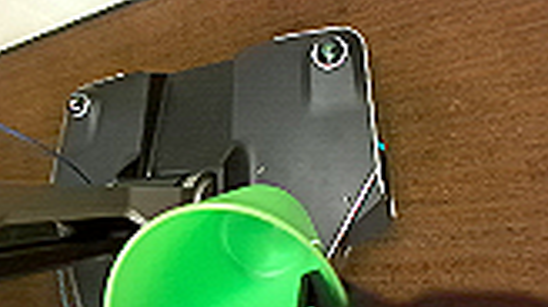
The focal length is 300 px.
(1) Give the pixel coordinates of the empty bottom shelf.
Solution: No empty bottom shelf visible
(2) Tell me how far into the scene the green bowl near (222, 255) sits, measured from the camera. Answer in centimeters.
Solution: 18.1
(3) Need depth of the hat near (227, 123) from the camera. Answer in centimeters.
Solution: No hat visible
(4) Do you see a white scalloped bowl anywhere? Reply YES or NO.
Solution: NO
